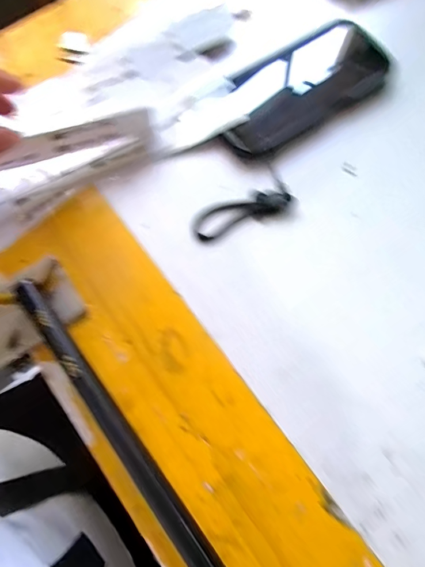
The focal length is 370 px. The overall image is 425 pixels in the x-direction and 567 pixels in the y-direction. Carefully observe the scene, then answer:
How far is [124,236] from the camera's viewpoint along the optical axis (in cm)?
29.9

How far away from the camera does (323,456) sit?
0.839 ft

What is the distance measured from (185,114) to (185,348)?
20.3 centimetres

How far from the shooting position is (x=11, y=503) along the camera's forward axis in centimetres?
31.2

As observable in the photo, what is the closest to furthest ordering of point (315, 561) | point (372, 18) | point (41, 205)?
point (315, 561), point (41, 205), point (372, 18)

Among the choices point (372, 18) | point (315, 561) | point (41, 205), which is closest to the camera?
point (315, 561)

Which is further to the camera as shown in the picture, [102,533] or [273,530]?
[102,533]

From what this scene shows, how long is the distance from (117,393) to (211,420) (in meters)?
0.07

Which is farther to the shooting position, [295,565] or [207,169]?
[207,169]

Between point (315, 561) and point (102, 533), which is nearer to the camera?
point (315, 561)

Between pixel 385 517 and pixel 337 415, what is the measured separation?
0.218ft

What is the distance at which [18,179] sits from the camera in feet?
1.02

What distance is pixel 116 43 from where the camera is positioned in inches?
14.09

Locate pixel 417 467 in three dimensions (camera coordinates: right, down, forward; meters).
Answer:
(0.138, 0.124, 0.251)

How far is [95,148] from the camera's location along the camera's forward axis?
31.5cm

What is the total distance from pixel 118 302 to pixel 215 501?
15.4 centimetres

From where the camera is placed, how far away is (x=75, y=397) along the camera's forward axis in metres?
0.27

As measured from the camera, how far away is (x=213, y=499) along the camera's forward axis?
0.816 ft

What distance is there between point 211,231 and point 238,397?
0.426 ft

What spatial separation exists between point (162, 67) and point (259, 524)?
1.225 ft

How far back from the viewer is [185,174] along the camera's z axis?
1.036ft

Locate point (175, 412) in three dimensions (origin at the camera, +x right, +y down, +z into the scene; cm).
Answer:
(-2.6, 9.1, 26.4)

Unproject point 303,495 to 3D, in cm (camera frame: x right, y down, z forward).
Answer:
(6.0, 14.1, 24.8)
